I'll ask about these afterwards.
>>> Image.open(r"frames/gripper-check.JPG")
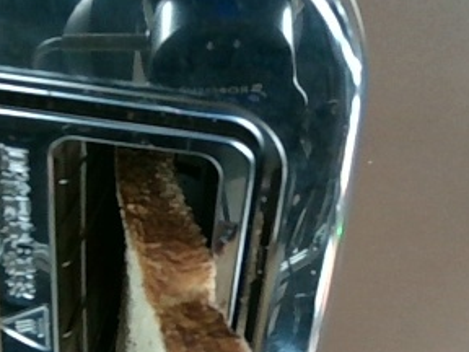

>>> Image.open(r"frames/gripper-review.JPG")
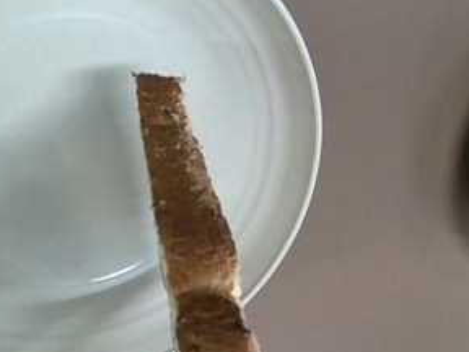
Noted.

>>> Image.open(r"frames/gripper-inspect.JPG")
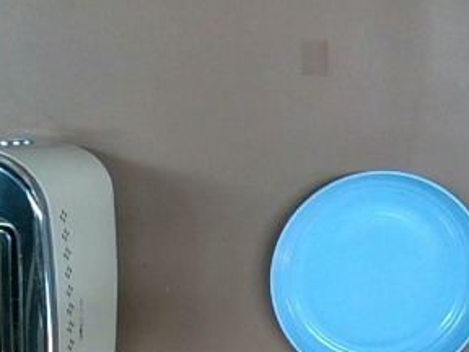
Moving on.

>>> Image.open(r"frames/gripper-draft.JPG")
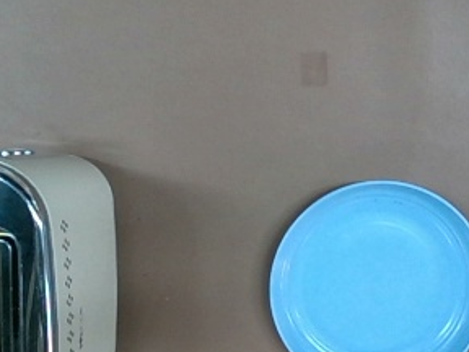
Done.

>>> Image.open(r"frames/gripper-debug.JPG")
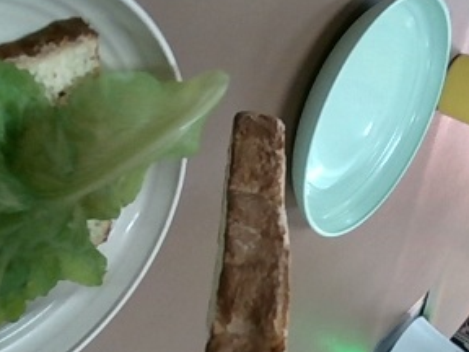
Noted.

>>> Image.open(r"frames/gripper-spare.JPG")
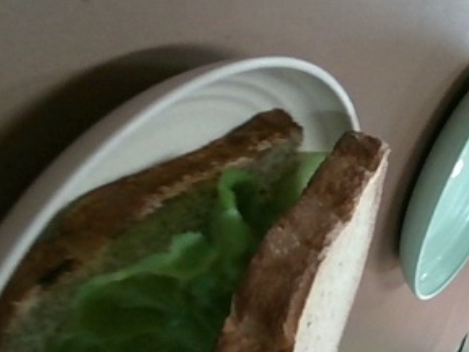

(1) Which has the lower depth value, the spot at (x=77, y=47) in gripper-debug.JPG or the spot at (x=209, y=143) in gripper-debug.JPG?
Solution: the spot at (x=77, y=47) in gripper-debug.JPG
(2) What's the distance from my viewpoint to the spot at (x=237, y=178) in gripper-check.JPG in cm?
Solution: 13.9 cm
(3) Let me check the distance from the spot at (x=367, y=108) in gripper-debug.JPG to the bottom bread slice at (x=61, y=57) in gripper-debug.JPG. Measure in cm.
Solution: 30.5 cm
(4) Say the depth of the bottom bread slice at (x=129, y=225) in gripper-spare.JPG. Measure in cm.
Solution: 18.2 cm
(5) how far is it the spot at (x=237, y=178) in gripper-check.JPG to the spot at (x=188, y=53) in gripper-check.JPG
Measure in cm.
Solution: 3.0 cm
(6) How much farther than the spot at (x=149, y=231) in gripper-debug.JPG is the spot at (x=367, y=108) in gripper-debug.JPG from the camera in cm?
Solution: 17.4 cm
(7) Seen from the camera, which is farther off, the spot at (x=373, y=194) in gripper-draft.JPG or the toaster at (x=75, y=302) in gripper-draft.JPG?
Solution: the spot at (x=373, y=194) in gripper-draft.JPG
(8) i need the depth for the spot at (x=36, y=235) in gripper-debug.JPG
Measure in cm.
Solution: 24.5 cm
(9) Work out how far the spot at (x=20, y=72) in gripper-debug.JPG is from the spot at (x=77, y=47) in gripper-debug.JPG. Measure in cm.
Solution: 2.8 cm
